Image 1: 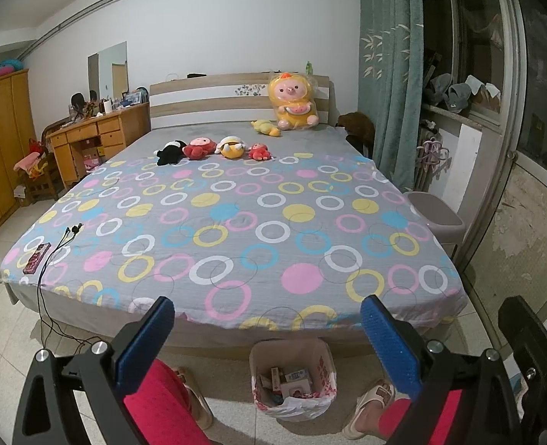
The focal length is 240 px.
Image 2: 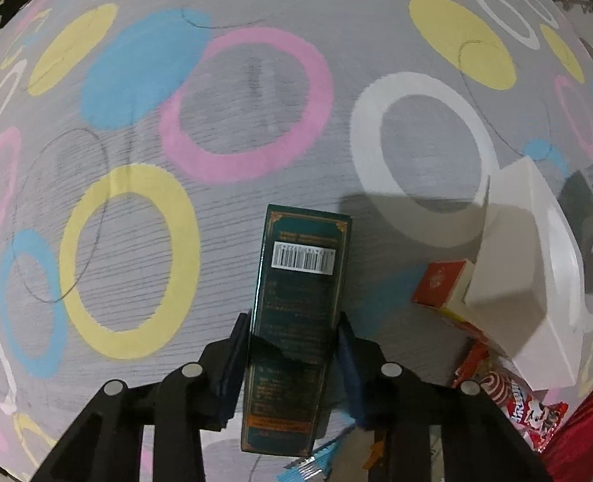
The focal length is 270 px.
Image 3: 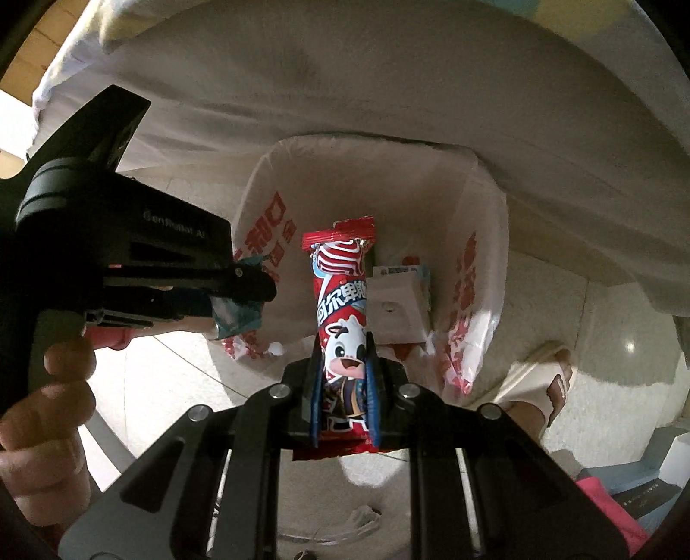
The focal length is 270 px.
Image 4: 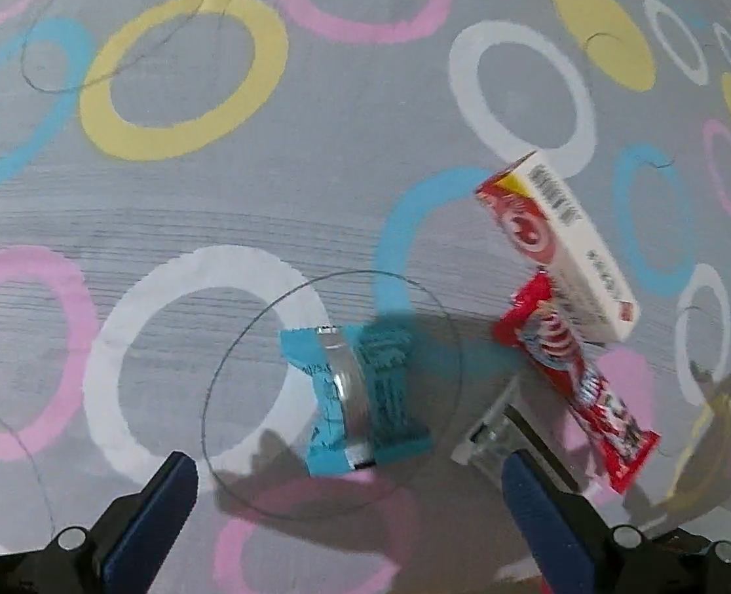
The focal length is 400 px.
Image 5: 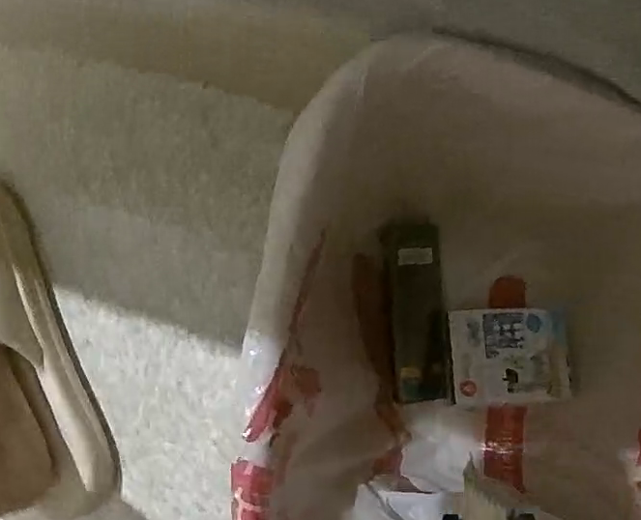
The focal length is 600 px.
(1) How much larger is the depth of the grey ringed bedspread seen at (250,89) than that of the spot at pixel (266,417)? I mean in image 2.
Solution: Roughly 3.2 centimetres.
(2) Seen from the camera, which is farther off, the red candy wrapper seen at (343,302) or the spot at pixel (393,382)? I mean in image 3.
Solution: The red candy wrapper seen at (343,302).
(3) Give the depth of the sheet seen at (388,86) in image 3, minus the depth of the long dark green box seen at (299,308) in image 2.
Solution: 2.1 centimetres.
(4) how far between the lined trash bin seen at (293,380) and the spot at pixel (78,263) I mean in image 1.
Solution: Roughly 80.9 centimetres.
